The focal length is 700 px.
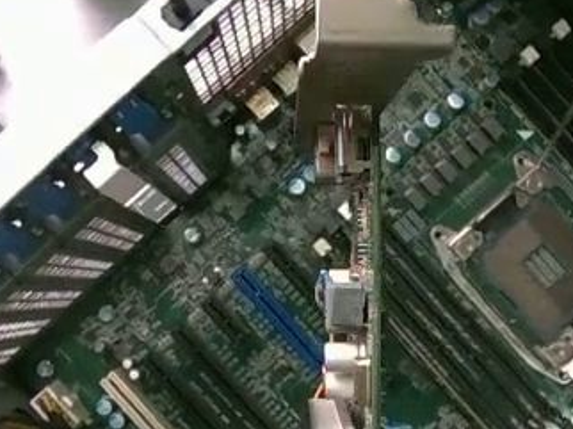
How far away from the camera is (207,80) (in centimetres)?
30.0

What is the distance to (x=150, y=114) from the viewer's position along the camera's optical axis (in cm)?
24.3

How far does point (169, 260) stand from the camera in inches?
13.94

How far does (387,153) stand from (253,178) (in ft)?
0.223

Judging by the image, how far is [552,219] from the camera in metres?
0.349

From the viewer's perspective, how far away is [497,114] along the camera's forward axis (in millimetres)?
358

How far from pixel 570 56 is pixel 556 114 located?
30 millimetres

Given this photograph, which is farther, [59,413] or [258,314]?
[258,314]

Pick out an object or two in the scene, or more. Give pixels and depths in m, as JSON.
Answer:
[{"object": "gpu", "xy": [340, 397], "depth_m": 0.155}, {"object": "silvery bracket", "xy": [355, 31], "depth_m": 0.118}, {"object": "empty CPU socket", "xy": [550, 262], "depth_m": 0.348}]

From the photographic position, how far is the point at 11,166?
0.208 meters

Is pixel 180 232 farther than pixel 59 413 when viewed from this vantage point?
Yes

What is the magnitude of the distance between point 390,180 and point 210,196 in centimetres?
9.1

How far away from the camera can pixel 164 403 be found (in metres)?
0.345

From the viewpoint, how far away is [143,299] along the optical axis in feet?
1.157

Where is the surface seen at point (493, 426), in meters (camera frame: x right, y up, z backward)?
(0.104, -0.106, -0.338)

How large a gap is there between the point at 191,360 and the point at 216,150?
0.343 feet

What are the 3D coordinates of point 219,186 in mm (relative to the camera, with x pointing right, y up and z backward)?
(-33, 14, -358)

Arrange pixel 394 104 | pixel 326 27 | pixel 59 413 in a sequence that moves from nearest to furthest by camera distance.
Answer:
pixel 326 27
pixel 59 413
pixel 394 104
